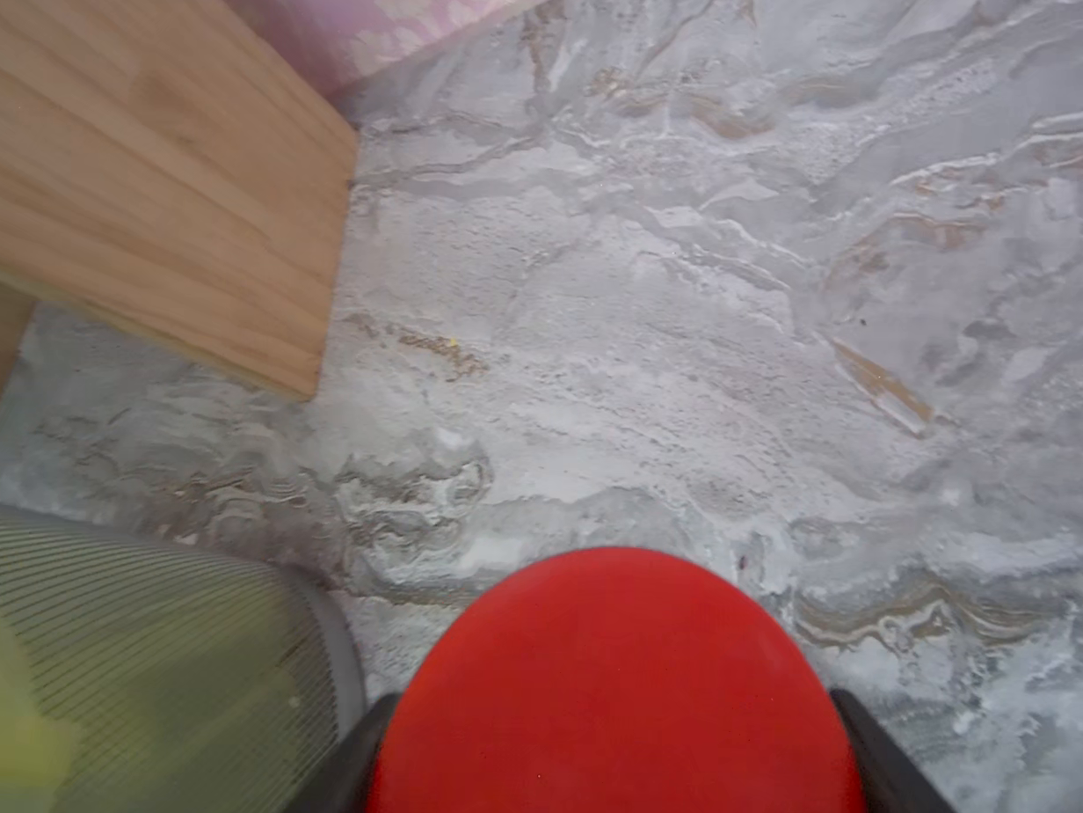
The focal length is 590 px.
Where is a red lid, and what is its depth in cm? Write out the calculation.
Pixel: (614, 775)
Edges: (385, 738), (846, 738)
Apparent size = 846 - 385 = 461 px
Actual size: about 6.1 cm
Depth = focal length * actual size / apparent size = 590 * 6.1 / 461 = 7.8 cm
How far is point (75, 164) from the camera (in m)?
0.262
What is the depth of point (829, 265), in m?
0.264
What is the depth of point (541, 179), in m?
0.352
